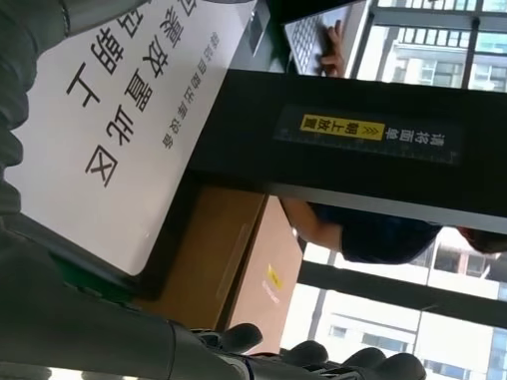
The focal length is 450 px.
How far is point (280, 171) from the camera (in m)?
0.478
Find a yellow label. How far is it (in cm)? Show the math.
Position in the image: (352, 129)
Opposite edges: (302, 122), (383, 132)
Size in pixels = √((383 − 302)² + (132 − 122)²) = 82 px
Physical size ≈ 9.0 cm
Depth = focal length × physical size ÷ size in pixels = 450 × 9.0 ÷ 82 = 49.4 cm
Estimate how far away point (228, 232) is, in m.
0.516
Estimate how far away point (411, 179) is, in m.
0.442
